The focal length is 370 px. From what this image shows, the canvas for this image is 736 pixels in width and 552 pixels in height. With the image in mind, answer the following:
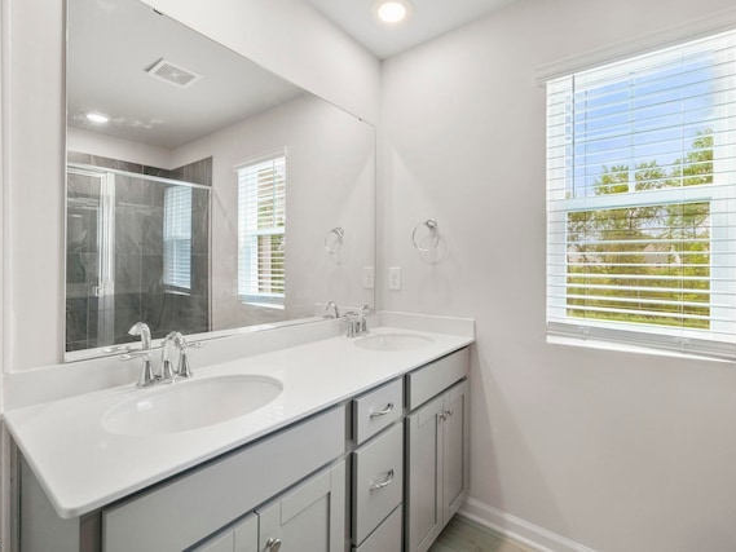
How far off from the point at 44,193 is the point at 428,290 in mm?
1580

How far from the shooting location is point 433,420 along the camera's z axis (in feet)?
5.07

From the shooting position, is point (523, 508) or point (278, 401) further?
point (523, 508)

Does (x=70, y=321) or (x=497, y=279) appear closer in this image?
(x=70, y=321)

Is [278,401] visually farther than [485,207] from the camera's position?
No

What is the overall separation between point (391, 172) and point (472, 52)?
0.71m

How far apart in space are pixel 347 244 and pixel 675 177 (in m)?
1.46

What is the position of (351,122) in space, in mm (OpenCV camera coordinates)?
(-89, -840, 2040)

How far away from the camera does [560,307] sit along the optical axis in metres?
1.66

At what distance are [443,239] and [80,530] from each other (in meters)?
1.69

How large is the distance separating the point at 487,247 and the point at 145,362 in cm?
147

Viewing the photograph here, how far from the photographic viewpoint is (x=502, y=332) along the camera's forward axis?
5.79 ft

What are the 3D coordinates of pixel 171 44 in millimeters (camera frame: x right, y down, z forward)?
(-680, -803, 1310)

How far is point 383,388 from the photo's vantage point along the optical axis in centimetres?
128

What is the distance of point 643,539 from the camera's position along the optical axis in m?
1.42

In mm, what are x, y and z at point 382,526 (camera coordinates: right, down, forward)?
(50, 857, 1274)

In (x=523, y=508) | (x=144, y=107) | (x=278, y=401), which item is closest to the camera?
(x=278, y=401)

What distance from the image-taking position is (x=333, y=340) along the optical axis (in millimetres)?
1876

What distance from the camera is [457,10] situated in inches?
70.0

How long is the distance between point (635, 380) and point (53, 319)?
1.98 metres

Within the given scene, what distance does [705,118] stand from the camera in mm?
1322

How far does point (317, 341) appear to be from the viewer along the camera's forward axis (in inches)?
72.4

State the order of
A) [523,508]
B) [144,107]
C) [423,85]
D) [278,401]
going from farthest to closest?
[423,85]
[523,508]
[144,107]
[278,401]
